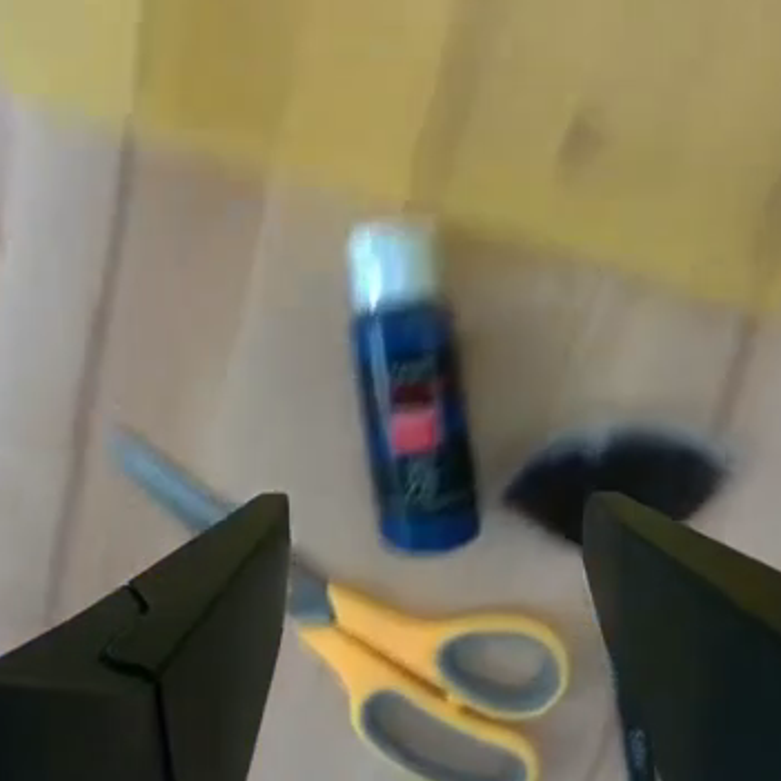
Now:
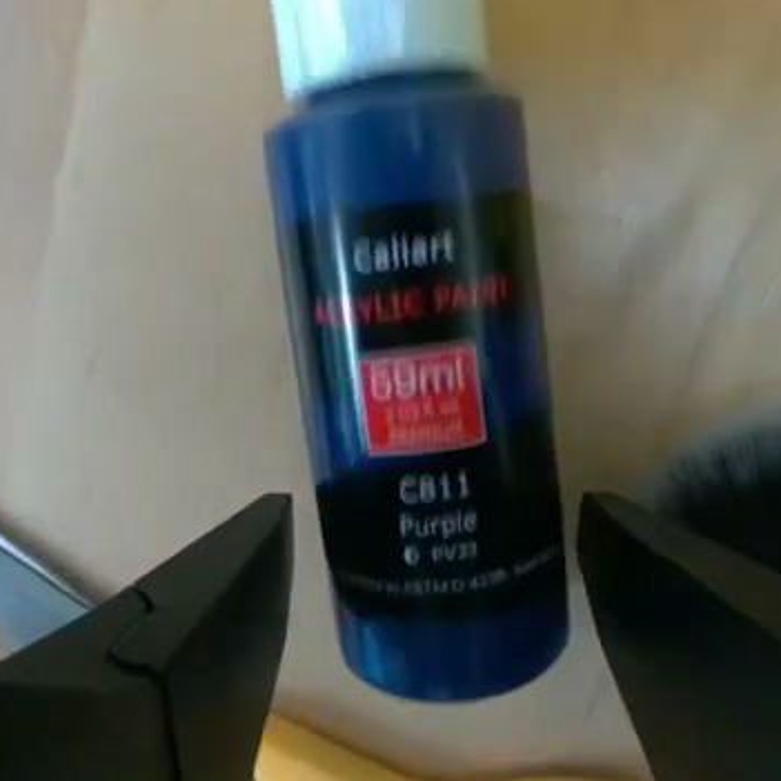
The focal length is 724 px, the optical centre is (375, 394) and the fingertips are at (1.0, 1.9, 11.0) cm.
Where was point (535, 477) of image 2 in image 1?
[460, 458]
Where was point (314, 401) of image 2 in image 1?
[369, 430]
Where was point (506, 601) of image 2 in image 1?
[453, 510]
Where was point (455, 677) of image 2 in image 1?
[425, 544]
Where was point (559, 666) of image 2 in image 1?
[478, 544]
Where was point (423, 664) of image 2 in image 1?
[418, 537]
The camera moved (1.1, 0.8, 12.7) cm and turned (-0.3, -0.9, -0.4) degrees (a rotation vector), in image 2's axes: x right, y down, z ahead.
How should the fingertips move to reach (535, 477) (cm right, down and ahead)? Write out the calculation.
Same point in image 1: (460, 458)
Lens distortion: too large to triangulate
Estimated depth ~ 9.2 cm
Right of the camera = (x - centre x) * depth / focal length = (535 - 375) * 9.2 / 724 = 2.0 cm
Down from the camera = (y - centre y) * depth / focal length = (477 - 394) * 9.2 / 724 = 1.1 cm
From the fingertips = (right, down, depth) - fingertips = (2.0, 1.1, 9.2) - (1.0, 1.9, 11.0) = (1.0, -0.8, -1.8) cm
Between the fingers? maybe
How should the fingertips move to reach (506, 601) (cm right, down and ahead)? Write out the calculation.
Same point in image 1: (453, 510)
Lens distortion: small
With the camera's turn undone = (453, 510) rotated by (0.3, 0.9, 0.4) degrees = (464, 507)
Parallax in y = 507 - 601 = -94 px
Pixels from centre = 507 - 394 = 113 px
Depth = (focal length * move down - pixels from centre * move ahead) / parallax = (724 * 0.8 - 113 * 12.7) / (-94) = (579.2 - 1435.1) / (-94) = -855.9 / (-94) = 9.1 cm
Right of the camera = (x - centre x) * depth / focal length = (506 - 375) * 9.1 / 724 = 1.6 cm
Down from the camera = (y - centre y) * depth / focal length = (601 - 394) * 9.1 / 724 = 2.6 cm
From the fingertips = (right, down, depth) - fingertips = (1.6, 2.6, 9.1) - (1.0, 1.9, 11.0) = (0.6, 0.7, -1.9) cm
Between the fingers? yes
